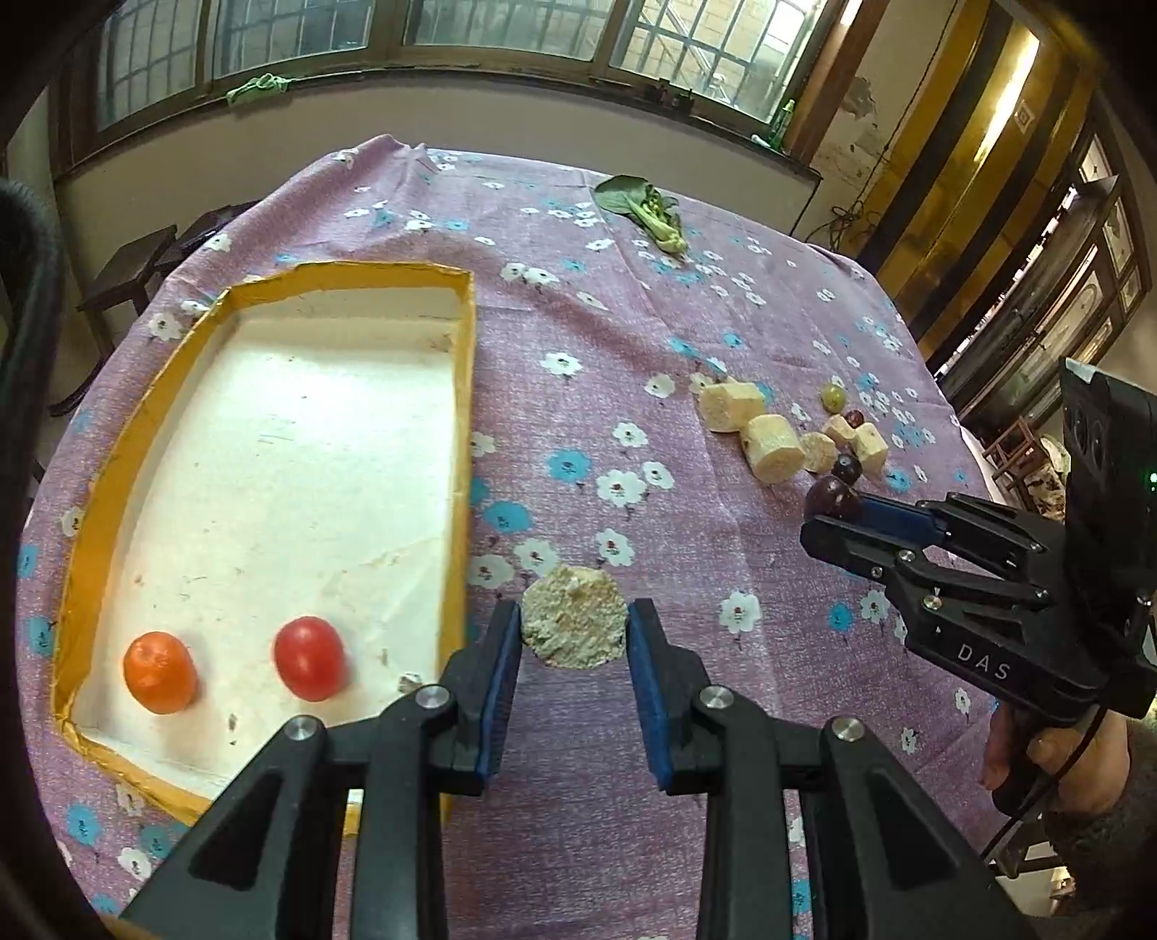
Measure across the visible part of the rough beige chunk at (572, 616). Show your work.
True size ≈ 2.8 cm
Edge pixels: (569, 667), (577, 566)
Size in pixels = √((577 − 569)² + (667 − 566)²) = 101 px
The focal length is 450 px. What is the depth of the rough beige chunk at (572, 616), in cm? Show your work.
Depth = focal length × true size ÷ size in pixels = 450 × 2.8 ÷ 101 = 12.5 cm
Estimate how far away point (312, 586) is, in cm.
17.1
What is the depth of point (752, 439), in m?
0.261
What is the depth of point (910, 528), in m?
0.156
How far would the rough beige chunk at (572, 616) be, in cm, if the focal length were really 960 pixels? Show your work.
Depth = focal length × true size ÷ size in pixels = 960 × 2.8 ÷ 101 = 26.6 cm
